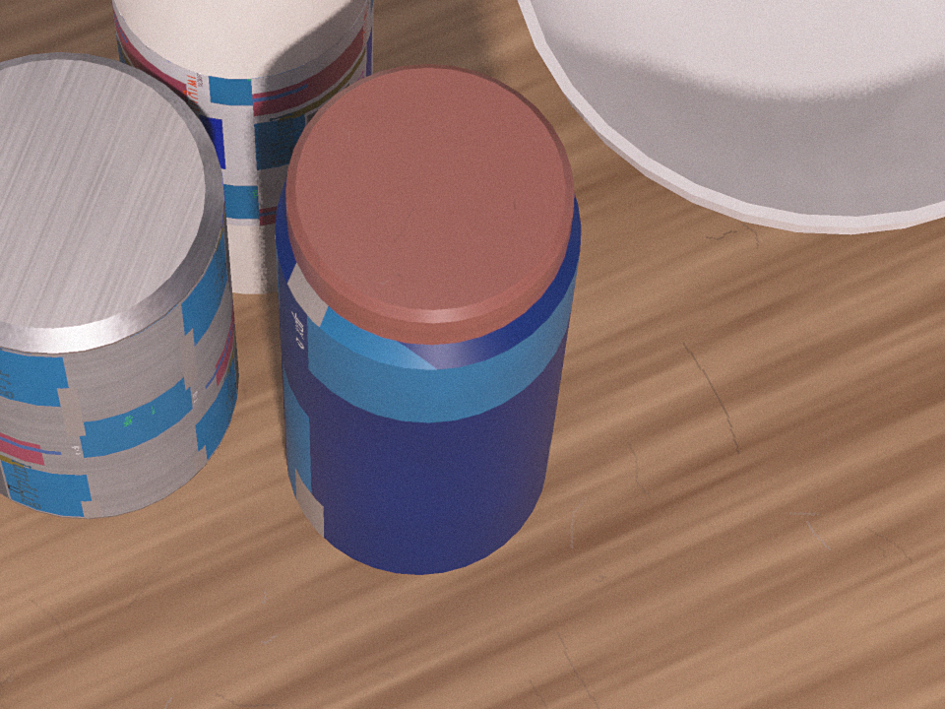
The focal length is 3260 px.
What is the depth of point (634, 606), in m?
0.800
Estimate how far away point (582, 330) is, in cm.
82.9
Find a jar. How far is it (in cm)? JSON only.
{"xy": [423, 314], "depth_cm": 66.2}
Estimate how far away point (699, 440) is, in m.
0.818
